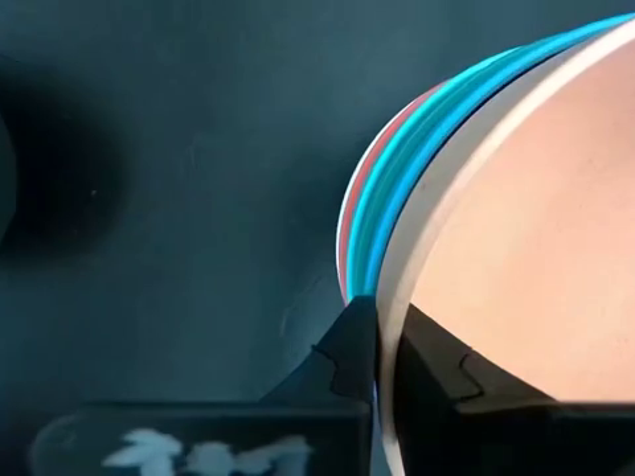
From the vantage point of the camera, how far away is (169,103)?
25.3 centimetres

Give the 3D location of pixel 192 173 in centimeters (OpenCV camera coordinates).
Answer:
(-7.4, -3.8, 25.9)

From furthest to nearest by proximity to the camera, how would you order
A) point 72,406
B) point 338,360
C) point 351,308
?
point 72,406, point 351,308, point 338,360

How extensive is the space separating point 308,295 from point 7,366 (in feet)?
0.627

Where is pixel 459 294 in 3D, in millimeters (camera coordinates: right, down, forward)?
(39, 15, 115)

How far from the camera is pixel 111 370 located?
0.892ft

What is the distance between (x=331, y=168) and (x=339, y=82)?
5.1 cm

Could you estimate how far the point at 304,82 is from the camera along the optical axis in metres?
0.255

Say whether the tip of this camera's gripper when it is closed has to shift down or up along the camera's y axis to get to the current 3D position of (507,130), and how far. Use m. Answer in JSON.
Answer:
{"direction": "up", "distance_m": 0.038}

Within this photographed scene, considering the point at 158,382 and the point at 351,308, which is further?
the point at 158,382

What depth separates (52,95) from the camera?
0.249 metres

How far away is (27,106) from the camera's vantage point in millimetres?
249

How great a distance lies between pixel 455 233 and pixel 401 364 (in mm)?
42

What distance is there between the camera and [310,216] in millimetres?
265

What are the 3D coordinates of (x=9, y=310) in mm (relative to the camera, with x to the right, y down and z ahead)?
(-186, 44, 264)

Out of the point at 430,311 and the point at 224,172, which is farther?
the point at 224,172

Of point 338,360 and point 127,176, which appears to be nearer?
point 338,360

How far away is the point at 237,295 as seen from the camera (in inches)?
10.61

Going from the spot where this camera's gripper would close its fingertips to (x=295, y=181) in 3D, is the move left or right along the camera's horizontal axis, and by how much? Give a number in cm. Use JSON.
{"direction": "left", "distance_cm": 2.8}

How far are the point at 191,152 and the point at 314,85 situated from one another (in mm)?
84

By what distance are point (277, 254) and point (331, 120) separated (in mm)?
88

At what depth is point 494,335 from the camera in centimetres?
12.1

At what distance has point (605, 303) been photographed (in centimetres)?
12.6

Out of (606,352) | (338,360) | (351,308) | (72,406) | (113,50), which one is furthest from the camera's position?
(72,406)

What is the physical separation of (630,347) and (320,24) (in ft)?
0.733

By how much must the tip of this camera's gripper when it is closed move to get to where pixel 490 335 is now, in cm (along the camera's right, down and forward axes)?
(3.5, 0.9, 1.2)

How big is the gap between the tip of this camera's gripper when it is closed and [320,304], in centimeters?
16.6
